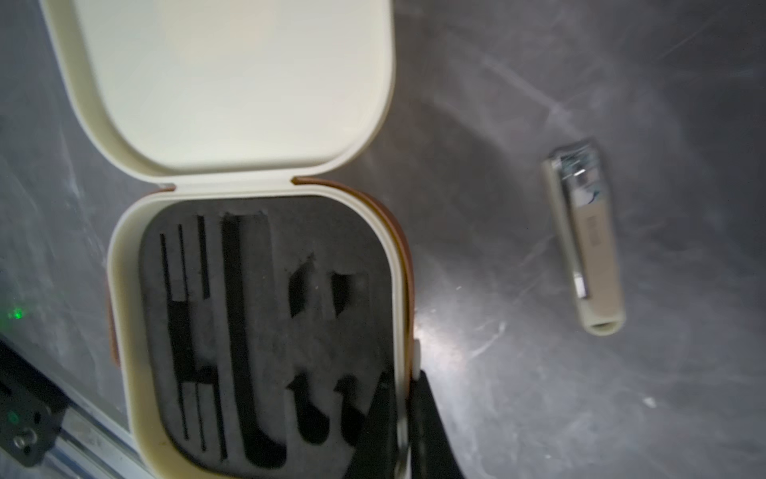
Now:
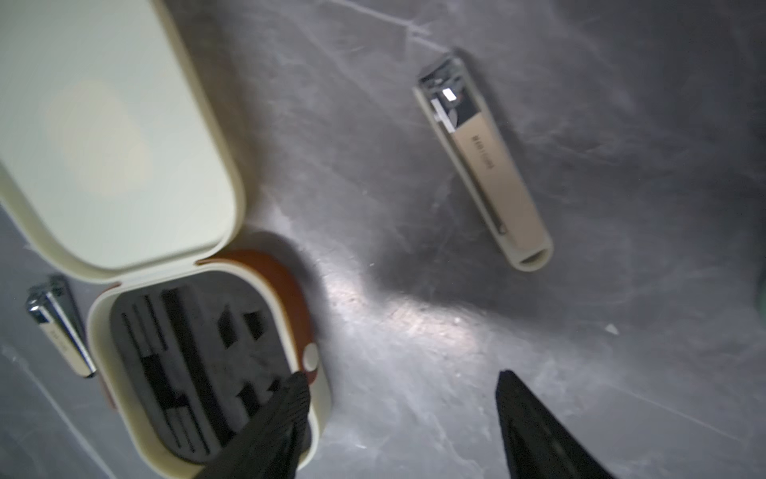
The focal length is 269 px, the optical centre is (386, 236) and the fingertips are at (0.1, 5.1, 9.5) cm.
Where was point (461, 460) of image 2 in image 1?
[484, 473]
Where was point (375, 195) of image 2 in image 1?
[480, 232]
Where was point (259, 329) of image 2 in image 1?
[343, 302]
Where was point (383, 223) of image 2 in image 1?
[480, 257]
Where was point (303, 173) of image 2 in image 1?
[424, 195]
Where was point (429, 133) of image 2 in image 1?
[544, 197]
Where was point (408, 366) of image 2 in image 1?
[462, 381]
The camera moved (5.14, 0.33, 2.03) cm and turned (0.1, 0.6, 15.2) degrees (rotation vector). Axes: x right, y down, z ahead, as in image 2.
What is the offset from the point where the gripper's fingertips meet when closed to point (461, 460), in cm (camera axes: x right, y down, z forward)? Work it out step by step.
In image 1: (484, 473)
Lens distortion: small
Without the rotation = (484, 473) rotated by (-0.1, -0.6, -15.2) degrees = (539, 439)
Disparity in x = 539 - 461 = 78 px
Pixels from centre = 539 - 386 = 153 px
Depth = (focal length × move right - pixels from centre × move ahead) / disparity = (269 × 5.14 - 153 × 2.03) / 78 = (1382.66 - 310.59) / 78 = 1072.07 / 78 = 13.7 cm
Right of the camera ≈ 3.8 cm
Down from the camera ≈ 10.6 cm
From the fingertips = (right, down, depth) - fingertips = (3.8, 10.6, 13.7) - (0.1, 5.1, 9.5) = (3.7, 5.5, 4.2) cm
Between the fingers? no
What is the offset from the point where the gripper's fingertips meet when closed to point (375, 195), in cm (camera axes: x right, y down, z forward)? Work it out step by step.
In image 1: (480, 232)
Lens distortion: small
Without the rotation = (480, 232) rotated by (-0.1, -0.6, -15.2) degrees = (473, 208)
Disparity in x = 473 - 375 = 98 px
Pixels from centre = 473 - 386 = 87 px
Depth = (focal length × move right - pixels from centre × move ahead) / disparity = (269 × 5.14 - 87 × 2.03) / 98 = (1382.66 - 176.61) / 98 = 1206.05 / 98 = 12.3 cm
Right of the camera ≈ -0.5 cm
Down from the camera ≈ -1.7 cm
From the fingertips = (right, down, depth) - fingertips = (-0.5, -1.7, 12.3) - (0.1, 5.1, 9.5) = (-0.6, -6.8, 2.8) cm
Between the fingers? no
